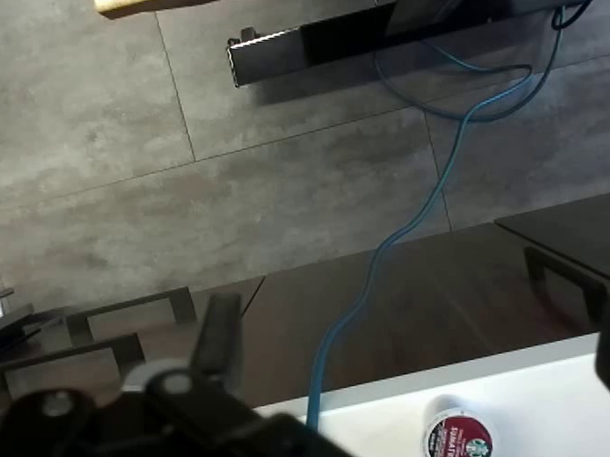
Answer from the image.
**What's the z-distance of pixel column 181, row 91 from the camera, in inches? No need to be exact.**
53

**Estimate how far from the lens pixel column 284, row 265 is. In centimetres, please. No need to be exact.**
137

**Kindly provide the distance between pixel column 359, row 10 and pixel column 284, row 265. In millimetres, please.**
524

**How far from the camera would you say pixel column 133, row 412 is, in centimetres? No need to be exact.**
11

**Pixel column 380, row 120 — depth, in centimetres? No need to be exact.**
132

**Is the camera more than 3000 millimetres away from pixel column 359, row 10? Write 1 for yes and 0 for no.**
0

